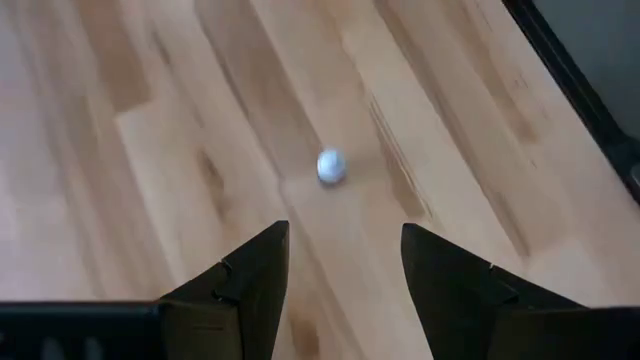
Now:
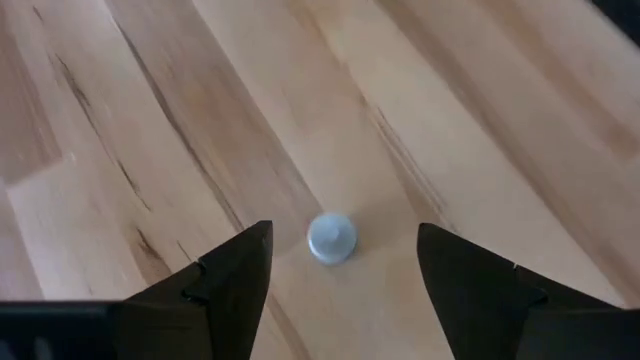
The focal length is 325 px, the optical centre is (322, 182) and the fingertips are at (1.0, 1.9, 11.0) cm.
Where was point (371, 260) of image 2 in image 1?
[355, 191]
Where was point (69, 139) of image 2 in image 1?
[158, 87]
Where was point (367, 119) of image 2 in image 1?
[363, 101]
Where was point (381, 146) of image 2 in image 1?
[370, 120]
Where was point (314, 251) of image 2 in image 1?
[320, 172]
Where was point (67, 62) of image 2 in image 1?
[157, 32]
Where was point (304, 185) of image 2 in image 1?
[315, 135]
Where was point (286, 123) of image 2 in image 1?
[308, 93]
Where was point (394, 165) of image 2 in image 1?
[377, 132]
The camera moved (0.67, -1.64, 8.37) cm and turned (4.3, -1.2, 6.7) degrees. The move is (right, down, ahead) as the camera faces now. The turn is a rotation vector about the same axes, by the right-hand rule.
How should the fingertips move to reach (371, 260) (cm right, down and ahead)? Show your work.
In image 1: (355, 191)
Lens distortion: small
With the camera's turn undone = (355, 191) rotated by (-4.3, 1.2, -6.7) degrees = (364, 211)
Parallax in y = 211 - 260 = -49 px
Pixels from centre = 211 - 182 = 29 px
Depth = (focal length * move down - pixels from centre * move ahead) / parallax = (325 * (-1.64) - 29 * 8.37) / (-49) = (-533 - 242.73) / (-49) = -775.73 / (-49) = 15.8 cm
Right of the camera = (x - centre x) * depth / focal length = (371 - 322) * 15.8 / 325 = 2.4 cm
Down from the camera = (y - centre y) * depth / focal length = (260 - 182) * 15.8 / 325 = 3.8 cm
From the fingertips = (right, down, depth) - fingertips = (2.4, 3.8, 15.8) - (1.0, 1.9, 11.0) = (1.4, 1.9, 4.8) cm
Between the fingers? no
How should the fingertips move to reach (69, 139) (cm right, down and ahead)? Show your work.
In image 1: (158, 87)
Lens distortion: small
With the camera's turn undone = (158, 87) rotated by (-4.3, 1.2, -6.7) degrees = (161, 132)
Parallax in x = 161 - 69 = 92 px
Pixels from centre = 161 - 322 = -161 px
Depth = (focal length * move right - pixels from centre * move ahead) / parallax = (325 * 0.67 - (-161) * 8.37) / 92 = (217.75 - (-1347.57)) / 92 = 1565.32 / 92 = 17.0 cm
Right of the camera ~ -13.4 cm
Down from the camera ~ -2.3 cm
From the fingertips = (right, down, depth) - fingertips = (-13.4, -2.3, 17.0) - (1.0, 1.9, 11.0) = (-14.4, -4.2, 6.0) cm
Between the fingers? no
